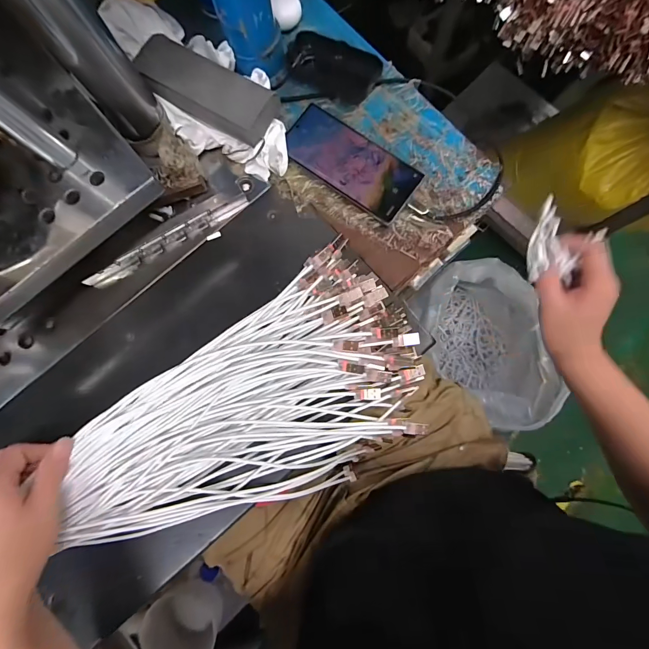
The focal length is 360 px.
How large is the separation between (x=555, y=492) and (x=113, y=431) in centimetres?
131.1

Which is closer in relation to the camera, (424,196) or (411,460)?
(424,196)

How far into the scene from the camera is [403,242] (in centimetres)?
39.7

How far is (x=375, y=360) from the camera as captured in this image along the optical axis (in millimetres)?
351

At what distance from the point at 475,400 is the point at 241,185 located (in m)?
0.449

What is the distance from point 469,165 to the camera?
15.95 inches

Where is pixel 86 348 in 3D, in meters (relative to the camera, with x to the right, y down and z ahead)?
(-0.268, 0.026, 0.409)

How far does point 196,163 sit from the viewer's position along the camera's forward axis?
37.1cm

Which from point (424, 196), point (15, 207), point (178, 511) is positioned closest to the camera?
point (15, 207)

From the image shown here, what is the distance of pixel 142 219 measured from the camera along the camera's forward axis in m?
0.407

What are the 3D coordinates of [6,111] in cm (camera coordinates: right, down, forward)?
(-21.3, -14.3, 24.0)

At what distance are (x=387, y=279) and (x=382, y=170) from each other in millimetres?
122

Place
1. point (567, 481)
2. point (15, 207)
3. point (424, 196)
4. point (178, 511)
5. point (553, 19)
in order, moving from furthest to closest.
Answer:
point (567, 481)
point (553, 19)
point (424, 196)
point (178, 511)
point (15, 207)

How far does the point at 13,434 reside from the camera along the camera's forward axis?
1.309ft

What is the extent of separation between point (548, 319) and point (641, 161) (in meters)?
0.579

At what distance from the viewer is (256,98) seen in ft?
1.214

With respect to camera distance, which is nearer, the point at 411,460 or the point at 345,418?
the point at 345,418

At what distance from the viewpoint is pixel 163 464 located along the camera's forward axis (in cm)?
36.0

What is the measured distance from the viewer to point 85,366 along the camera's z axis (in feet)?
1.352

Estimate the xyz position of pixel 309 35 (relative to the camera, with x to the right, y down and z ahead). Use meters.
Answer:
(-0.016, -0.336, 0.409)

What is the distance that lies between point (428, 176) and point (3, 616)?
54.6cm

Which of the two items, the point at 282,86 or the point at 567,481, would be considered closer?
the point at 282,86

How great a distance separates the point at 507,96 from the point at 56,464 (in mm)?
1431
